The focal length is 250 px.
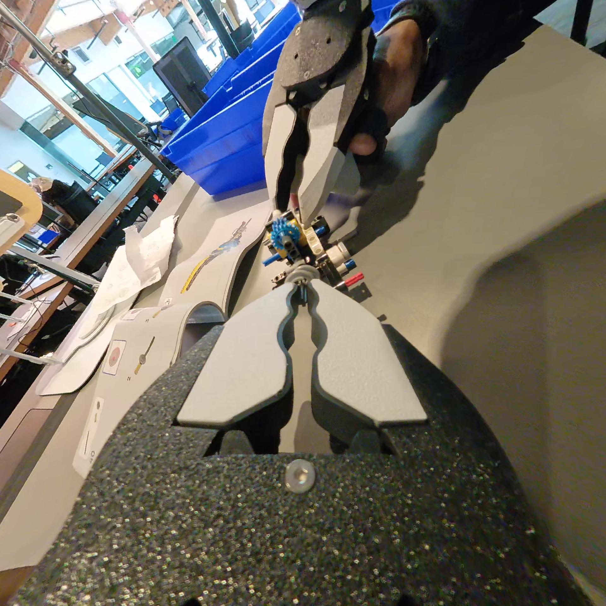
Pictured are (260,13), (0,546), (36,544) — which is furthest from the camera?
(260,13)

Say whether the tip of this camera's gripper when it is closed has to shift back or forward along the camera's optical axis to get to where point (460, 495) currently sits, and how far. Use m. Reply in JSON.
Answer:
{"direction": "back", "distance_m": 0.097}

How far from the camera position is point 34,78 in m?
4.924

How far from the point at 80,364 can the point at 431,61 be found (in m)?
0.547

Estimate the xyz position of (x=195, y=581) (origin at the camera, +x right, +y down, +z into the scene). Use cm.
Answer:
(-1.6, 4.2, 3.8)

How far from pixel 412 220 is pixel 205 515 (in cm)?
21.7

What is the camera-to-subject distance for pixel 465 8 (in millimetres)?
214

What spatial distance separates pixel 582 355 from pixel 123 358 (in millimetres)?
331

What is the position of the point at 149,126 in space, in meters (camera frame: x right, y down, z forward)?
(-1.490, -1.716, 2.467)

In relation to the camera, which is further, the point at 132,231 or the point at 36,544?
the point at 132,231

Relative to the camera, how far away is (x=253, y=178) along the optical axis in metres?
0.414

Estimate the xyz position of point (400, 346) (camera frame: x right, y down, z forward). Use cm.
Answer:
(3.3, 1.5, 8.6)

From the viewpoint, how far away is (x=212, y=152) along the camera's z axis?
0.391m

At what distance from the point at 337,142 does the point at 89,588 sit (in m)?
0.208

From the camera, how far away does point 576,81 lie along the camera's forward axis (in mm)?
197

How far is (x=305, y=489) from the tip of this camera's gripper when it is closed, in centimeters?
10.4

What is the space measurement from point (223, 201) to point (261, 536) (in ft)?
1.575

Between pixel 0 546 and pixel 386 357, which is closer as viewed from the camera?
pixel 386 357

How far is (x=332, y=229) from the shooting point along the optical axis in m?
0.250

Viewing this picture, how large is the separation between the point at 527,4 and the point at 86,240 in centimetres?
200.1

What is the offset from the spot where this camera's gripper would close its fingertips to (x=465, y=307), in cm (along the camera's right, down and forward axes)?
(9.5, 1.2, 0.3)

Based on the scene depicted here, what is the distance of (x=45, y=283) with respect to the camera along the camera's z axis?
1449 millimetres

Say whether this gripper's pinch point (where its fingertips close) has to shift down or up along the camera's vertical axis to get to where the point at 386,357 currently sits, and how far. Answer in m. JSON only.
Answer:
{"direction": "down", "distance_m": 0.027}

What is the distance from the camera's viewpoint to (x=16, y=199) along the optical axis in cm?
39.4

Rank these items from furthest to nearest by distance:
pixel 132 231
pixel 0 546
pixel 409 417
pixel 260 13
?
pixel 260 13 → pixel 132 231 → pixel 0 546 → pixel 409 417

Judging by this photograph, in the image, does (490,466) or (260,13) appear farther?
(260,13)

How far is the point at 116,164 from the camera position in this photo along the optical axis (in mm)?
4373
